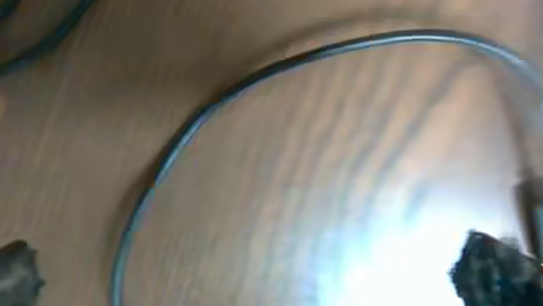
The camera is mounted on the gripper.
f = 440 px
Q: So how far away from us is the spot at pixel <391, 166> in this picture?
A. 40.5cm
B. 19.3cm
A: B
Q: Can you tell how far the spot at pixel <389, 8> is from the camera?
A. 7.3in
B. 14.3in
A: A
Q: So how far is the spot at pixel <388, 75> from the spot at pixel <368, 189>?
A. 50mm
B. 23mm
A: A
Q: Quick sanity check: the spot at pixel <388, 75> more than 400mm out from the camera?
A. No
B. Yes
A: A
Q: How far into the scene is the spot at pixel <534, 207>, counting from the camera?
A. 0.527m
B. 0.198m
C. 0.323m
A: B
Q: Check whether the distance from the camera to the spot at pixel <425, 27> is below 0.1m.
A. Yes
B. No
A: B
